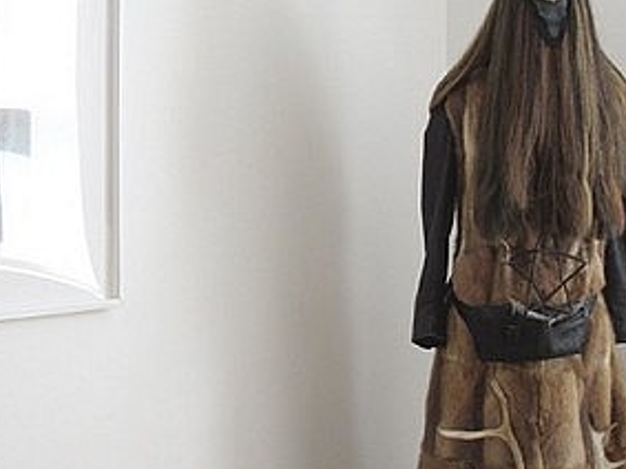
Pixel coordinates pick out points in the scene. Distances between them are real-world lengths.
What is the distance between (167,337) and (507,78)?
2.95 feet

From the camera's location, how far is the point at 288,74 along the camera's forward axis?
346 centimetres

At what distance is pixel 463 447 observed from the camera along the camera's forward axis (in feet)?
10.6

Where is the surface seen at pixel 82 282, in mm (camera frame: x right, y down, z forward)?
(-451, 93, 2886)

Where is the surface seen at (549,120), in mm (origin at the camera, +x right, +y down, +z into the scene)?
(484, -233, 3071)

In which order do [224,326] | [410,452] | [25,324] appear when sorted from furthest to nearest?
[410,452] > [224,326] > [25,324]

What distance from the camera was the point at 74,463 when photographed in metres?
2.90

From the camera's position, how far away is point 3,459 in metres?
2.74

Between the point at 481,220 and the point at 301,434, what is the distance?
2.47 feet

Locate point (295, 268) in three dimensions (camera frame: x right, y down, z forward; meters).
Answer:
(-0.04, 0.08, 3.50)

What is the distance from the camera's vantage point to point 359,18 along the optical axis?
3698mm

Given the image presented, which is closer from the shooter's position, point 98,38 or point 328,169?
point 98,38

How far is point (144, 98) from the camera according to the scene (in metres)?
3.05

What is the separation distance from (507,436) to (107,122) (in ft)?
3.51

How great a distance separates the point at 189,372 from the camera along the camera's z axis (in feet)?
10.5

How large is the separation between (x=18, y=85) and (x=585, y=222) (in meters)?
1.19

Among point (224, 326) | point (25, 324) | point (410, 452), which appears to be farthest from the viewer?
point (410, 452)

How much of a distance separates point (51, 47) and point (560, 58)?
1048 mm

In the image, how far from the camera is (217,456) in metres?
3.28

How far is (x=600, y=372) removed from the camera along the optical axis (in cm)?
325

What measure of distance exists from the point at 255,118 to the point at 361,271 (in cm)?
57

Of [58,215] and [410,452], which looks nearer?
[58,215]

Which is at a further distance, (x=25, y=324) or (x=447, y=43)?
(x=447, y=43)
